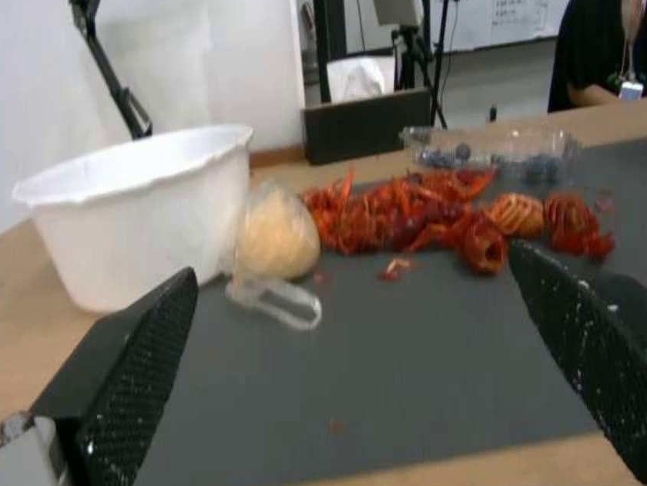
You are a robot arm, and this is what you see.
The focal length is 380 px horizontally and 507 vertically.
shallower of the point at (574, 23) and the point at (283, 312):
The point at (283, 312).
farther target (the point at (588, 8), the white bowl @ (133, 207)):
The point at (588, 8).
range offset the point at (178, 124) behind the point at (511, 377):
528 mm.
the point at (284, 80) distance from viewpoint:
702 mm.
